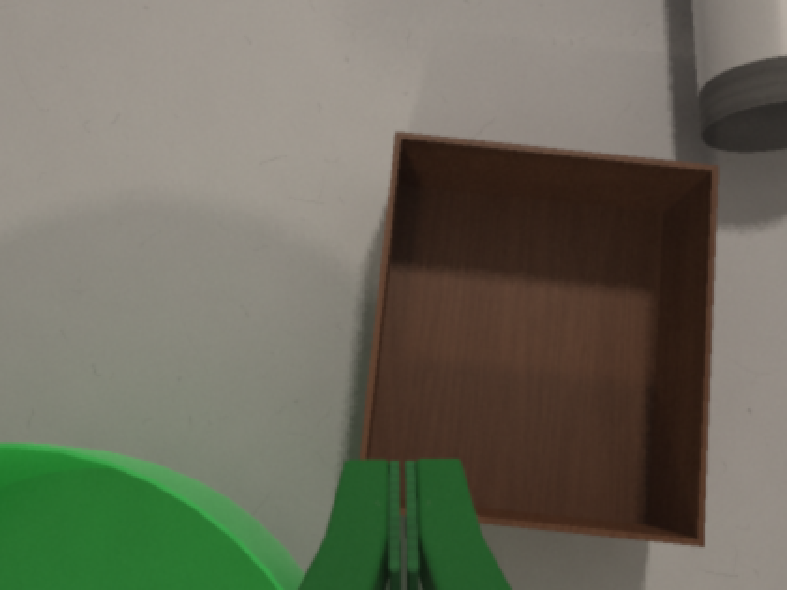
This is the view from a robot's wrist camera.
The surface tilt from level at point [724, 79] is 63 deg.
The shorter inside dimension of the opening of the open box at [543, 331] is 0.095 metres.
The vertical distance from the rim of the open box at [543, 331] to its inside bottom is 0.046 metres.
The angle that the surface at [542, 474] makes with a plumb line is 90 deg.
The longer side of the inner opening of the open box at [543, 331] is 0.109 metres.
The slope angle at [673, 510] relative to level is 90 deg.
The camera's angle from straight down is 11 deg.
